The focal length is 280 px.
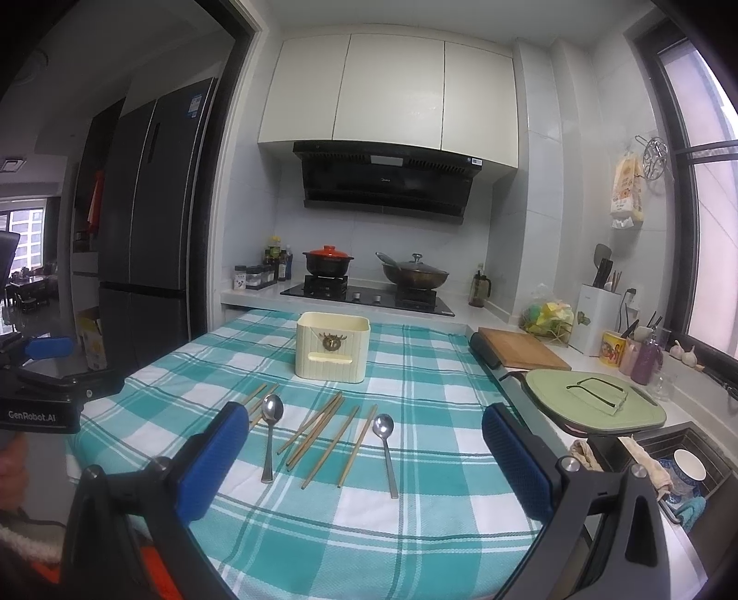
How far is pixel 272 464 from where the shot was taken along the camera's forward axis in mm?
349

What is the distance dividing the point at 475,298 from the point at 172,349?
1574mm

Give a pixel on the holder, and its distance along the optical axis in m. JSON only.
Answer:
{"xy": [332, 346], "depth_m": 0.597}

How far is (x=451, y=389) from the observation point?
63.4cm

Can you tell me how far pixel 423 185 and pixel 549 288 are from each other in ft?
2.564

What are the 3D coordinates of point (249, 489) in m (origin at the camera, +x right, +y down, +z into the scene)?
(-0.146, 0.215, 0.292)

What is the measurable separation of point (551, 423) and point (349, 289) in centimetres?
118.4

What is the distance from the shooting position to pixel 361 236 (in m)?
1.560

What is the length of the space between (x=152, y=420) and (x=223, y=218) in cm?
90.3

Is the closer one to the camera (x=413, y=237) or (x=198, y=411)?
(x=198, y=411)

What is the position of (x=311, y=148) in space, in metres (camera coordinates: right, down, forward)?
(-0.244, -0.784, 1.121)

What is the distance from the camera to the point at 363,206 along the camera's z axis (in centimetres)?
151.6

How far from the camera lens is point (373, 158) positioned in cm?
118.9

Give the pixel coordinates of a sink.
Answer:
[652, 446]

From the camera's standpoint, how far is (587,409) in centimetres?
39.9

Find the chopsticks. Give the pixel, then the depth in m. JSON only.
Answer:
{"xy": [321, 426], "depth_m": 0.454}

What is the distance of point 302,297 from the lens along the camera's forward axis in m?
1.149

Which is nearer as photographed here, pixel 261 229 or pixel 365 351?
pixel 365 351

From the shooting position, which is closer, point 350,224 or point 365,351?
point 365,351

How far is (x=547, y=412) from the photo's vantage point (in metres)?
0.412
